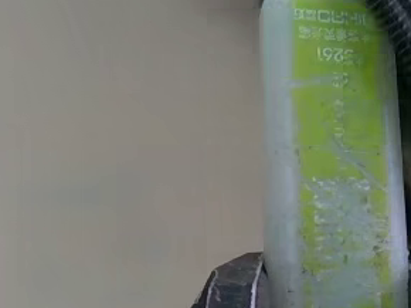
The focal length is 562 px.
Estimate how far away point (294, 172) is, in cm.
9.4
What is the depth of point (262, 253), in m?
0.097
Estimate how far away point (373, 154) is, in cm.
9.6
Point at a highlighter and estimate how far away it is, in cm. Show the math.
Pixel: (332, 213)
Opposite edges: (264, 261), (407, 258)
Span in pixels = √((407 − 264)² + (261 − 258)²) = 143 px
Real span ≈ 2.4 cm
Depth = focal length × real span / span in pixels = 562 × 2.4 / 143 = 9.4 cm
